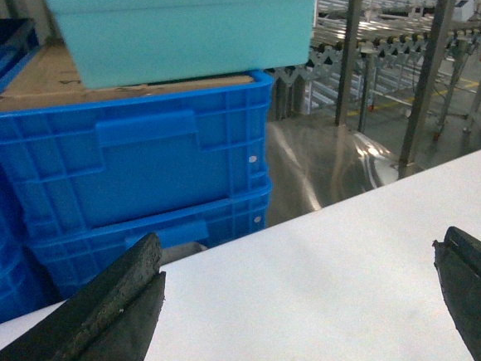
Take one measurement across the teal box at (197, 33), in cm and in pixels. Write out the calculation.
Real size ≈ 32.0 cm
Opposite edges: (63, 38), (311, 30)
Size in the image = √((311 − 63)² + (38 − 30)²) = 248 px
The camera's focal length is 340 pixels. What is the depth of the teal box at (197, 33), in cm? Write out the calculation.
Depth = focal length × real size ÷ size in the image = 340 × 32.0 ÷ 248 = 43.9 cm
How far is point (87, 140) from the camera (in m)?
0.396
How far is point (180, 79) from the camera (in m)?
0.470
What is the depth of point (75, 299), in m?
0.073
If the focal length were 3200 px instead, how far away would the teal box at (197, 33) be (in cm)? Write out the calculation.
Depth = focal length × real size ÷ size in the image = 3200 × 32.0 ÷ 248 = 412.9 cm
